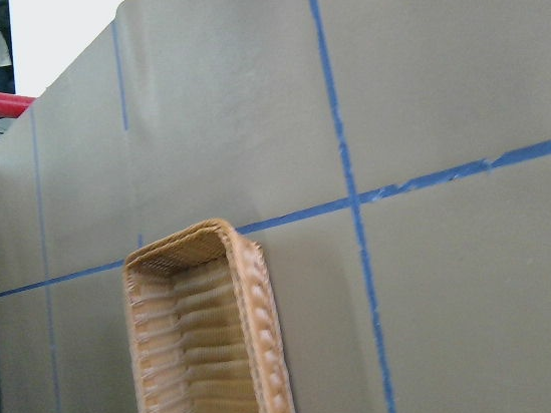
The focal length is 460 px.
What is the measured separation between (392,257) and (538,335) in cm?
12.7

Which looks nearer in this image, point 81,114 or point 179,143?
point 179,143

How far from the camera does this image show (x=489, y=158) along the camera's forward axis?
36.2 cm

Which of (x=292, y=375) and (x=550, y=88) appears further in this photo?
(x=292, y=375)

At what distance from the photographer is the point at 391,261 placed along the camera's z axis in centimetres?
42.3

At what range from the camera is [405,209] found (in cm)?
41.2

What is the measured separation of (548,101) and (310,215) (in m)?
0.237

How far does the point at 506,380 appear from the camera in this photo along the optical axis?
1.170 feet

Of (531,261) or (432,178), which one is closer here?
(531,261)

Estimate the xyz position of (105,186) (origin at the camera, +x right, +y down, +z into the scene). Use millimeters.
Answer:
(-296, -34, 807)

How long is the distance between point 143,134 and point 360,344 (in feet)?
1.522

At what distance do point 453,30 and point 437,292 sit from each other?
0.217 metres

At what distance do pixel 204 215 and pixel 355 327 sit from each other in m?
0.260

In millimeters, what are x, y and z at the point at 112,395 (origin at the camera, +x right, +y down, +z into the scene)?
(-280, 326, 801)

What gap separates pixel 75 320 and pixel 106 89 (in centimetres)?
44.7

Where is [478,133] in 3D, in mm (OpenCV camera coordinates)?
(160, -58, 367)

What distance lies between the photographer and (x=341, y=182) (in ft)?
1.506

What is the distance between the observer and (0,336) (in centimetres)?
124.1

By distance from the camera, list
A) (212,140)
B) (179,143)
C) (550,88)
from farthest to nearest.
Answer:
(179,143) → (212,140) → (550,88)

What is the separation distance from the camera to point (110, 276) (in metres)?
0.798

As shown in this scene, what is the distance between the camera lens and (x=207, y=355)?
0.596 m

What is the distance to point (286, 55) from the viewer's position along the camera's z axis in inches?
19.91

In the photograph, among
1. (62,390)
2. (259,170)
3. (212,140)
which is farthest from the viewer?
(62,390)
